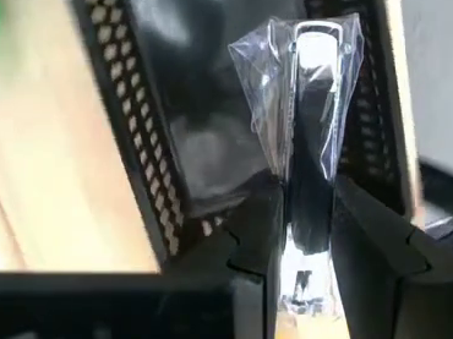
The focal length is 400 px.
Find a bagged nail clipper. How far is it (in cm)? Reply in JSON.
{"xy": [299, 56], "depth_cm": 9.3}
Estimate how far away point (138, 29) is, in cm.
18.4
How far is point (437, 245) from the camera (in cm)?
6.7
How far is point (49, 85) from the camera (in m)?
0.179
